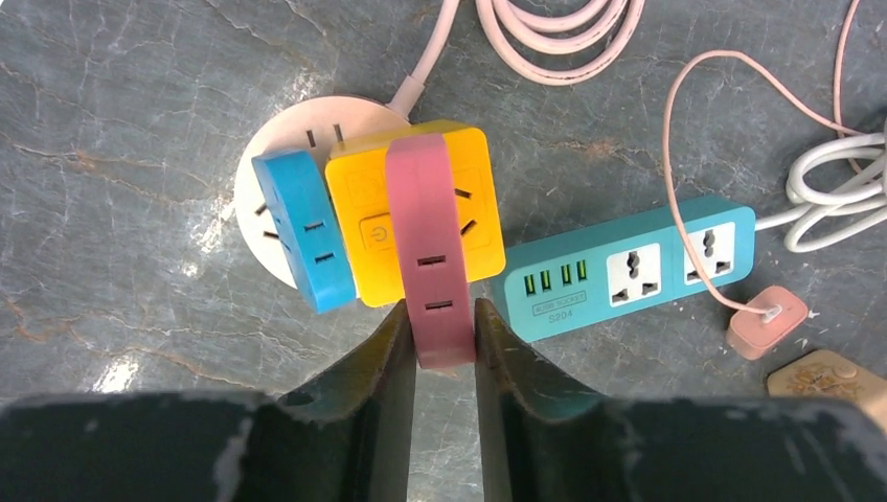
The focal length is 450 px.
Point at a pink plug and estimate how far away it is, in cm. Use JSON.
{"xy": [430, 241], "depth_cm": 11.7}
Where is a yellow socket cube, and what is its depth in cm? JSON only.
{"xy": [360, 225], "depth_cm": 16.3}
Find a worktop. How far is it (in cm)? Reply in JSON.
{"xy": [126, 126], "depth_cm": 21.5}
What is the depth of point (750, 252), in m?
0.274
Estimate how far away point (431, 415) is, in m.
0.305
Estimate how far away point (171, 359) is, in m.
0.257
